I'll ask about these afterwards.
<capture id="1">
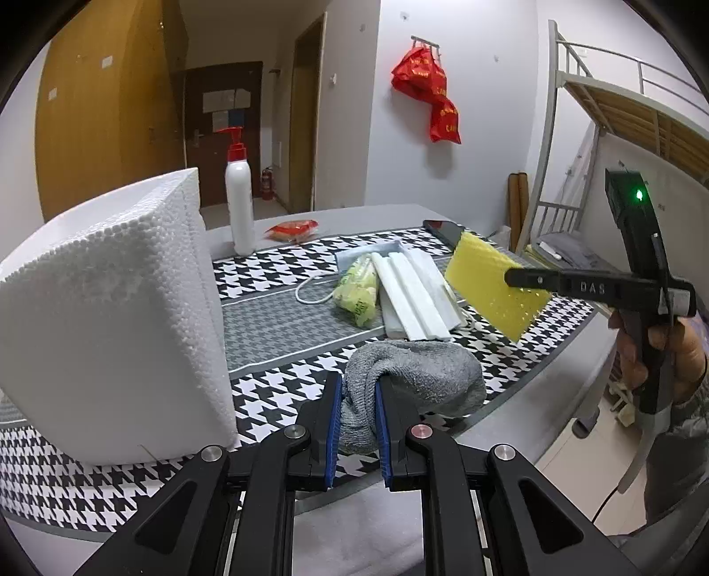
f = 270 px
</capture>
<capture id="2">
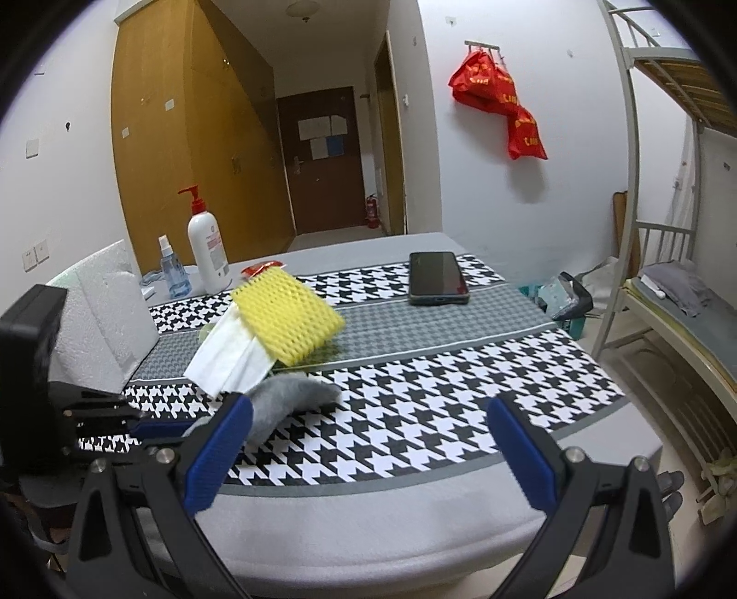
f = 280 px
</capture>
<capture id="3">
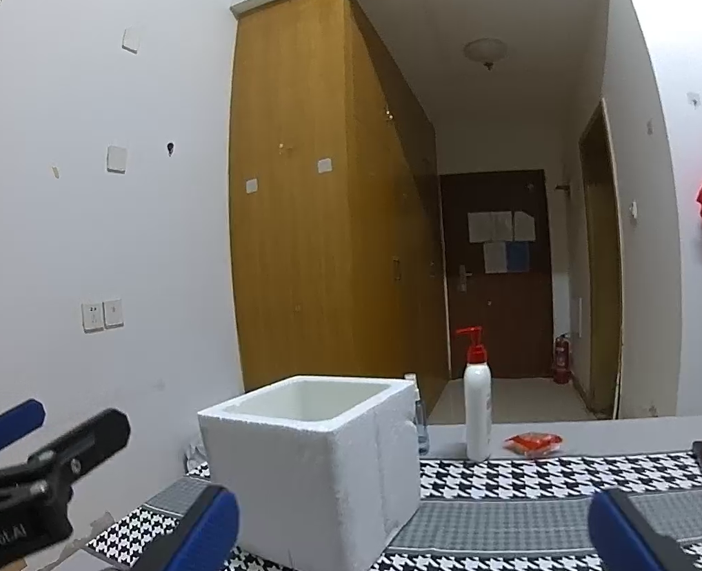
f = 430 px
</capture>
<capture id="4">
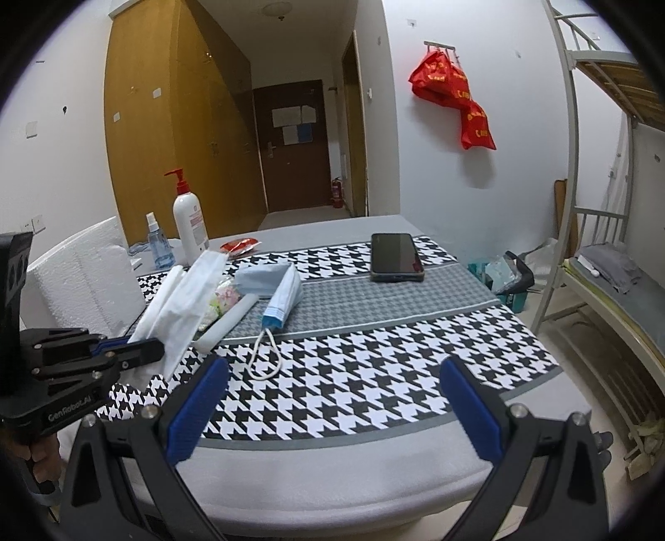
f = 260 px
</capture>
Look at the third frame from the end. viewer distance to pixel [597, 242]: 144.0cm
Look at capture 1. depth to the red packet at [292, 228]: 43.6cm
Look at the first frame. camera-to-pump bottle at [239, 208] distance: 35.1cm
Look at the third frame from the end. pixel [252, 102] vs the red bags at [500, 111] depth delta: 102.4cm
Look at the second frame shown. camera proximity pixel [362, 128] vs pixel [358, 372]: pixel [358, 372]
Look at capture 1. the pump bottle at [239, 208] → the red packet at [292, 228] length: 10.6cm
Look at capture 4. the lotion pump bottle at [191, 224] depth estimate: 42.8cm
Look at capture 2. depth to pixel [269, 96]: 255.4cm
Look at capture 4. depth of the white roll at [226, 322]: 28.4cm
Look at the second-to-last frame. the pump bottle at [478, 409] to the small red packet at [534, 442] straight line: 10.8cm
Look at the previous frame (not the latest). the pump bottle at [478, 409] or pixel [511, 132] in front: the pump bottle at [478, 409]
